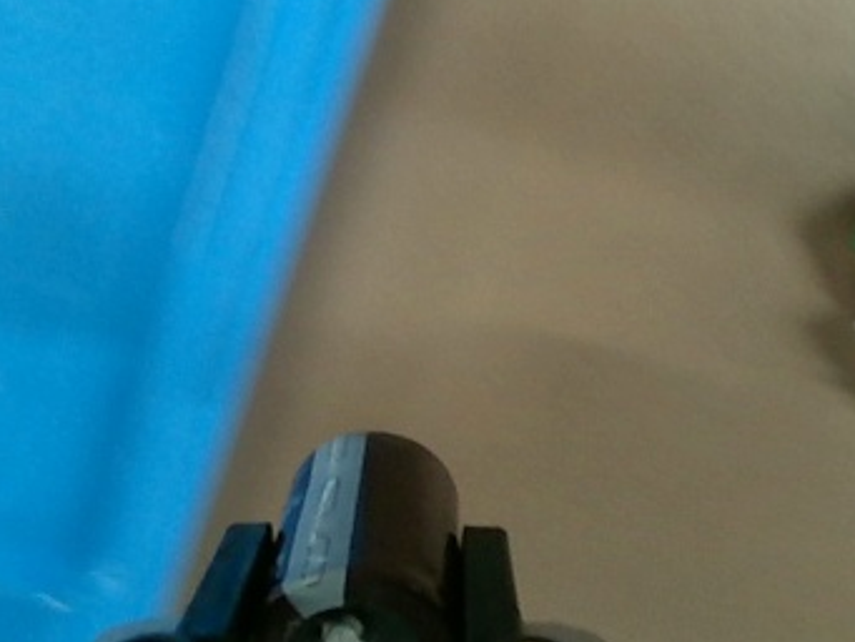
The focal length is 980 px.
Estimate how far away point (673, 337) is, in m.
0.260
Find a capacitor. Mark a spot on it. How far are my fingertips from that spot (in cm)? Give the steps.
Where the fingertips would meet: pixel (363, 619), depth ≈ 16.4 cm
Capacitor: pixel (364, 588), depth ≈ 13.2 cm
Forward = object depth - fingertip depth = 13.2 - 16.4 = -3.2 cm
Right of the fingertips ≈ 0.2 cm
Down from the fingertips ≈ -1.6 cm
Distance = √(forward² + right² + down²) = √((-3.2)² + 0.2² + (-1.6)²) = 3.6 cm
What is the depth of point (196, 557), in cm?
28.1
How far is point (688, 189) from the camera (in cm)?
24.6
